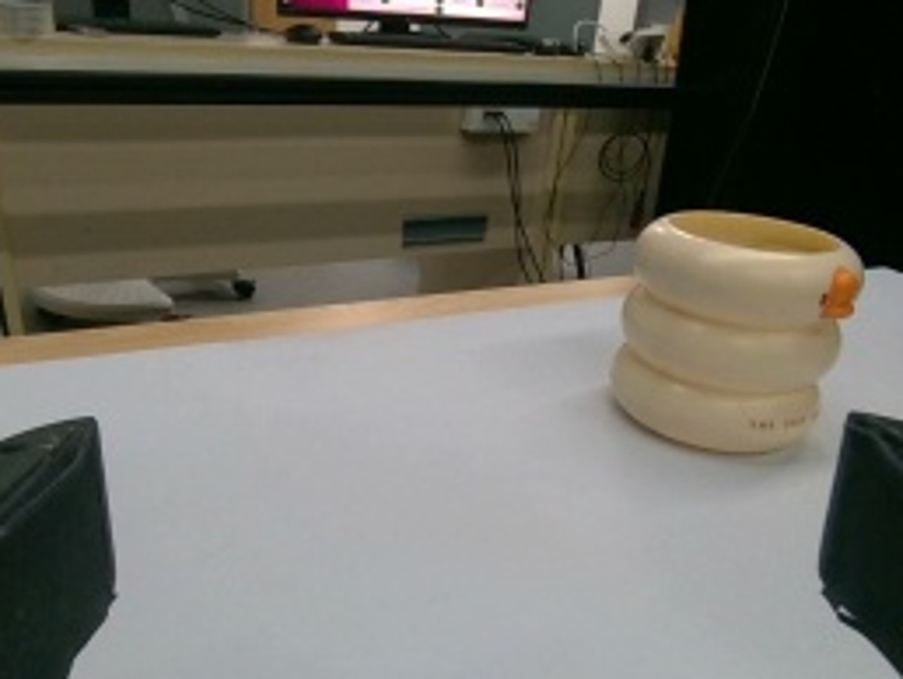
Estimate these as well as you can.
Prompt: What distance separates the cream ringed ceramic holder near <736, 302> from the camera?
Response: 33.1 centimeters or so.

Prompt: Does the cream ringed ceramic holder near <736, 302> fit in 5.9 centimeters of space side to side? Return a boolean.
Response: false

